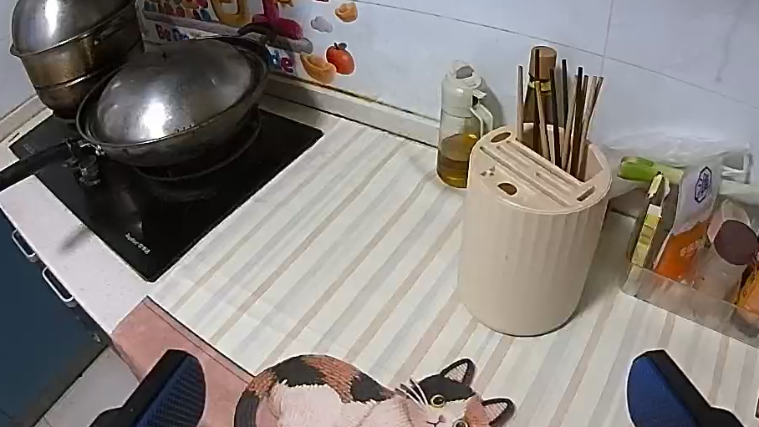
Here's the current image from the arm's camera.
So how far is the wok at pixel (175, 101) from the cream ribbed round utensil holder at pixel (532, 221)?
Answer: Just about 56.9 cm.
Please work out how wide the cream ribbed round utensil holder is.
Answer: Close to 14.2 cm.
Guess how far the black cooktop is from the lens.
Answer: Somewhere near 75.4 cm.
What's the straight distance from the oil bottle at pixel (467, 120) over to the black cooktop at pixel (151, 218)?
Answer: Straight line: 51.9 cm.
